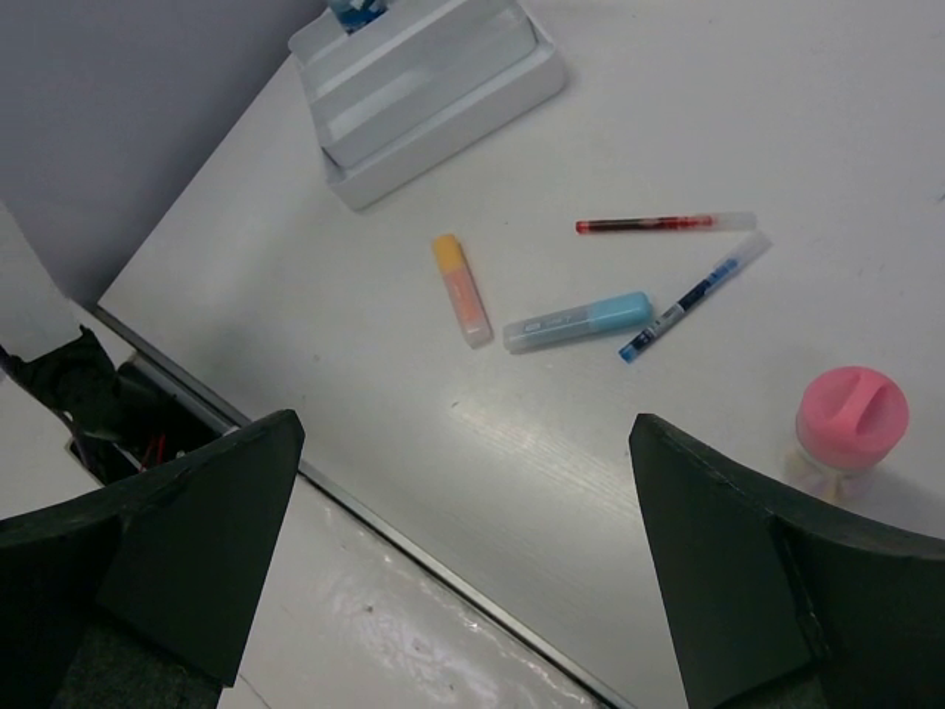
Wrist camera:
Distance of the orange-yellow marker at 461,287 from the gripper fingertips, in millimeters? The orange-yellow marker at 461,287 is located 372 mm from the end effector's fingertips.
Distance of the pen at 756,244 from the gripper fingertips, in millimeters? The pen at 756,244 is located 372 mm from the end effector's fingertips.
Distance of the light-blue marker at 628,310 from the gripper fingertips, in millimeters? The light-blue marker at 628,310 is located 314 mm from the end effector's fingertips.
